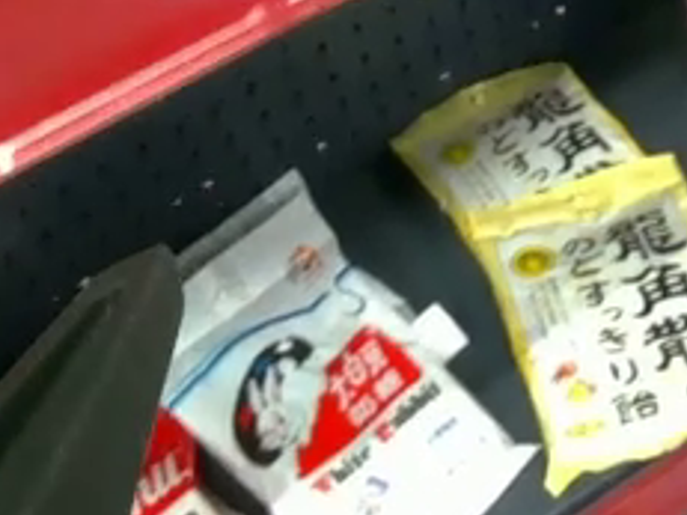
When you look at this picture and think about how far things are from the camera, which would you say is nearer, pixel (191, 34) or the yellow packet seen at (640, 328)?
Pixel (191, 34)
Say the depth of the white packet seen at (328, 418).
Approx. 523mm
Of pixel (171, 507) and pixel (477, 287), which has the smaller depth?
Pixel (171, 507)
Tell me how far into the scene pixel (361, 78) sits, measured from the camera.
Approx. 633mm
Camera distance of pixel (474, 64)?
Approx. 662mm
